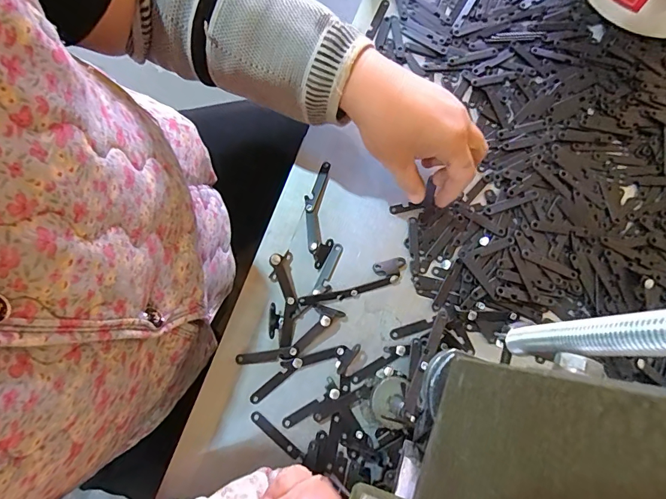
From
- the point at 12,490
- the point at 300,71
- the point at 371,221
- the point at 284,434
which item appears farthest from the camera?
the point at 371,221

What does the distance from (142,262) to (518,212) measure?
0.32 meters

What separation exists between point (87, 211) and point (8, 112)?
0.193 feet

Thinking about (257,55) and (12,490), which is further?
(257,55)

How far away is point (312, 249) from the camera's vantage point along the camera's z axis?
1.175 feet

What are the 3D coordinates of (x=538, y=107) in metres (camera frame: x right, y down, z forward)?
(0.199, -0.137, 0.400)

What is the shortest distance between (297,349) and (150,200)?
0.17 m

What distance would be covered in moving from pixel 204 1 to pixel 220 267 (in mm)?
271

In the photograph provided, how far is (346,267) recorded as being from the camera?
0.36 meters

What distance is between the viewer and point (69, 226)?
0.21 meters

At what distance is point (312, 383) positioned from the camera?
34.3 centimetres

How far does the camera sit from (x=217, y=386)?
343mm

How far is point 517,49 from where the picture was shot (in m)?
0.41

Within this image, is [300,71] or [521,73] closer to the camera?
[300,71]

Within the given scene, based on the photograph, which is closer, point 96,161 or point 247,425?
point 96,161

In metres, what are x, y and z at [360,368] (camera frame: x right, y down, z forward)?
(0.023, 0.100, 0.348)

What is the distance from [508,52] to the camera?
412 mm

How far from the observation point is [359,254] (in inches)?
14.38

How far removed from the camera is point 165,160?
310 millimetres

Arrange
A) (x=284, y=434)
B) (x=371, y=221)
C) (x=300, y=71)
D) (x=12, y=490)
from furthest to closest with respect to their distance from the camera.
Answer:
(x=371, y=221) > (x=284, y=434) > (x=300, y=71) > (x=12, y=490)

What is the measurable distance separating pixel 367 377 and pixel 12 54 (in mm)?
306

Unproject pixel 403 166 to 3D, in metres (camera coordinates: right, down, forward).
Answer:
(0.056, -0.065, 0.326)

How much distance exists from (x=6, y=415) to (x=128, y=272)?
94 millimetres
